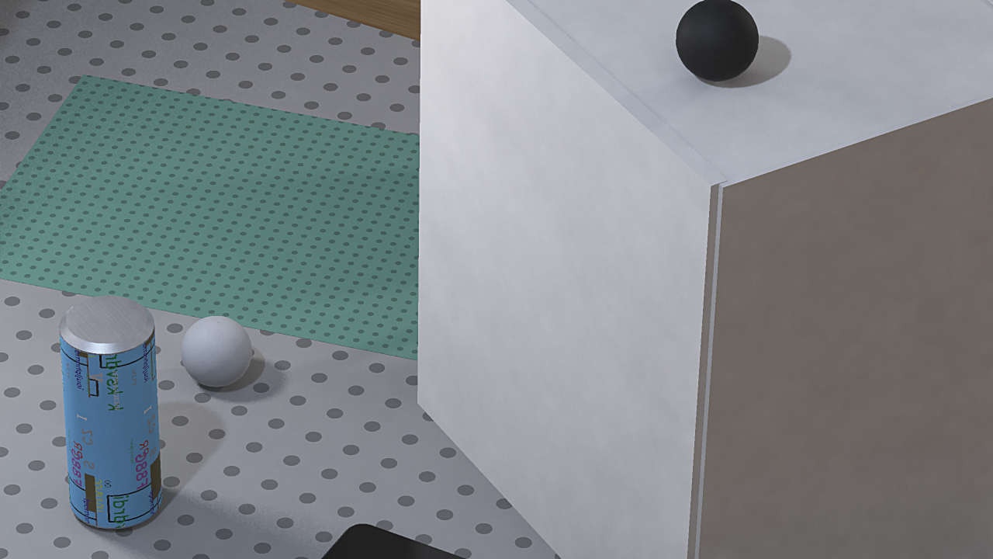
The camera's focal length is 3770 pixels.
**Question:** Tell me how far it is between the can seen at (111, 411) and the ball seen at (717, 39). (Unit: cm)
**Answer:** 43 centimeters

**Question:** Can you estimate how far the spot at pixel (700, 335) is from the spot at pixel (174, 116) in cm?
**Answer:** 68 centimeters

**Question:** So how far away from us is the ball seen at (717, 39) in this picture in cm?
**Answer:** 192 centimeters

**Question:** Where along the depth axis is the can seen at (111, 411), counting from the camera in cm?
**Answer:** 211 centimeters

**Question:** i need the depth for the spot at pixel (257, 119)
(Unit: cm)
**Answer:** 251 centimeters

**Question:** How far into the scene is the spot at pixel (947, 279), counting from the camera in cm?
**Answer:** 200 centimeters

